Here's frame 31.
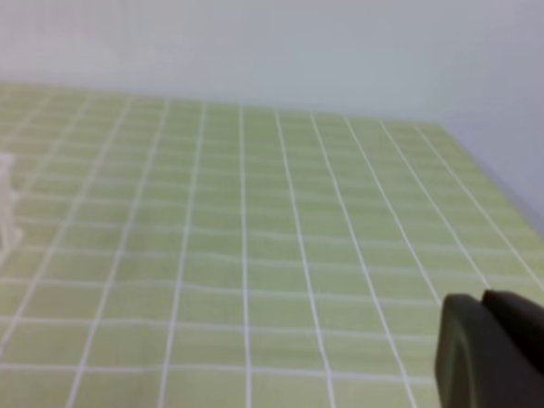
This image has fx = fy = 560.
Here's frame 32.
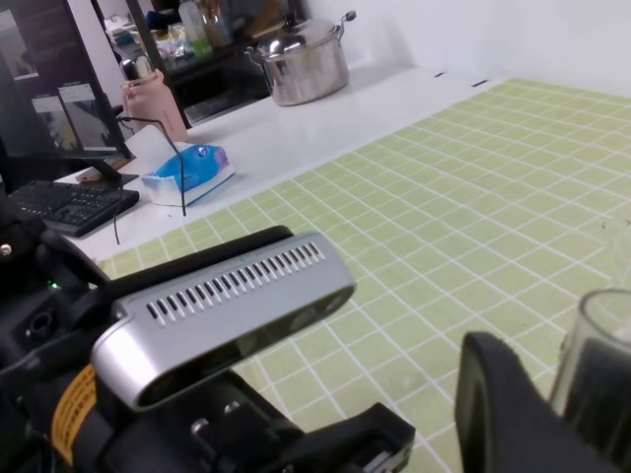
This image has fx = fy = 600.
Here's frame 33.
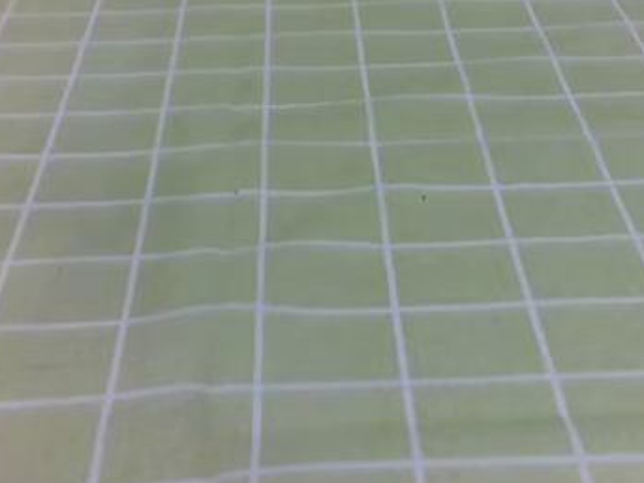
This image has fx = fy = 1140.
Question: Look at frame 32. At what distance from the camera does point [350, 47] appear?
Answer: 1.705m

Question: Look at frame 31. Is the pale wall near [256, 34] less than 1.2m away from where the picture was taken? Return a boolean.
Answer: True

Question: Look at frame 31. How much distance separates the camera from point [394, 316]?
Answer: 0.396m

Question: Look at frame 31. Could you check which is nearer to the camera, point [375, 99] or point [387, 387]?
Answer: Point [387, 387]

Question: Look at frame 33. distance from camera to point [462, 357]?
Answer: 0.374m

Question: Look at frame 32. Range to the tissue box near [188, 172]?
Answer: 1.108m

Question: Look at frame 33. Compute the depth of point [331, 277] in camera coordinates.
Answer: 0.414m

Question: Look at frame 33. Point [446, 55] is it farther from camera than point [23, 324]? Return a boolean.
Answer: True

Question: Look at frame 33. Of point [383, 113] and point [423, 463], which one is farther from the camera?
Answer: Point [383, 113]

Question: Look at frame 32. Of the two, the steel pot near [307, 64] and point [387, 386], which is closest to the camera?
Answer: Point [387, 386]

